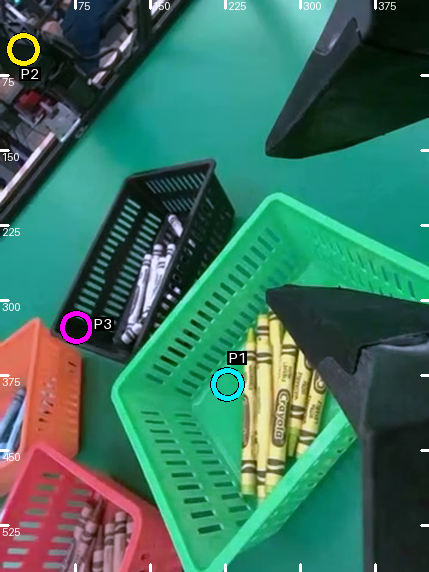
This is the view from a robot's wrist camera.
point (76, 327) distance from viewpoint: 32.1 cm
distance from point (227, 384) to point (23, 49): 56.6 cm
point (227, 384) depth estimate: 25.3 cm
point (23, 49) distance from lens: 53.0 cm
